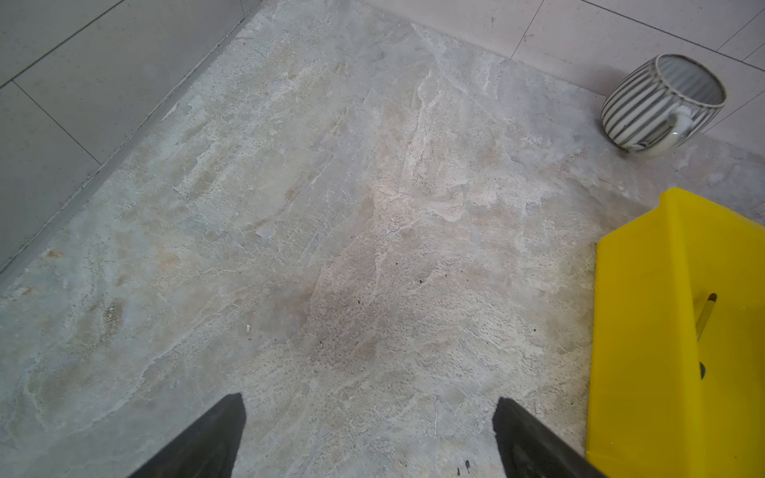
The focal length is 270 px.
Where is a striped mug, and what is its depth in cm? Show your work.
Pixel: (667, 100)
Edges: (635, 70), (687, 139)
Size in the image = sqrt((687 - 635)^2 + (139 - 70)^2) = 86 px
Actual size: about 9.0 cm
Distance = focal length * actual size / size in the image = 270 * 9.0 / 86 = 28.3 cm
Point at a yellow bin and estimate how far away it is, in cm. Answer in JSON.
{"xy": [670, 424], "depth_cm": 15.4}
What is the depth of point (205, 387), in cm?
18.0
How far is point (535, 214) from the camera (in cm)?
27.8
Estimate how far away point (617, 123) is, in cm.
31.6
